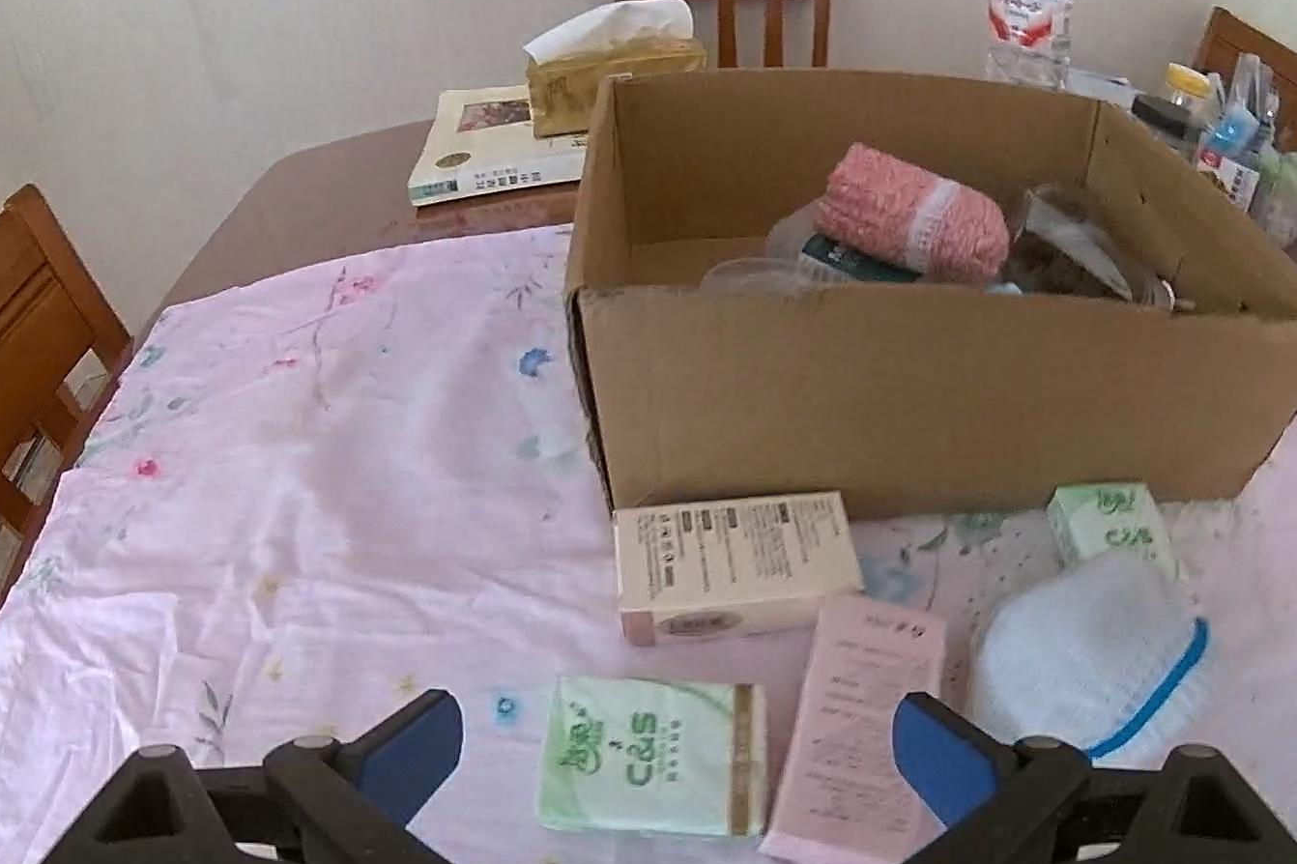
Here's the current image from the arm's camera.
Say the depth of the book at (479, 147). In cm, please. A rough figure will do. 47 centimeters
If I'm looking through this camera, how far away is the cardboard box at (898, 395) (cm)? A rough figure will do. 21 centimeters
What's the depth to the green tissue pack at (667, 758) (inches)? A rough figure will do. 8 inches
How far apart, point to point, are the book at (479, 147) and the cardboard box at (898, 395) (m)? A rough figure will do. 0.42 meters
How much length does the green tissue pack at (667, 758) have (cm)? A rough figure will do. 6 centimeters
